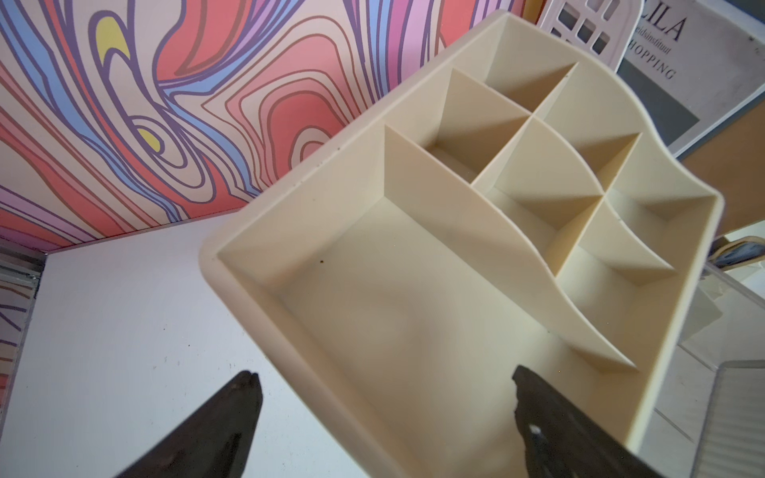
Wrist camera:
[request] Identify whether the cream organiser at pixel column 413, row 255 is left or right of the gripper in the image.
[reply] Right.
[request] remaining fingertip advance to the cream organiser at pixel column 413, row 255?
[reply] About 6.5 cm.
